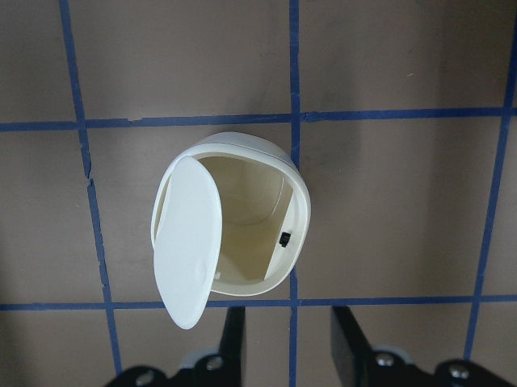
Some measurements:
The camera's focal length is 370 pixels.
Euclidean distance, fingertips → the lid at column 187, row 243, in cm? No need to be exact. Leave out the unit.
12
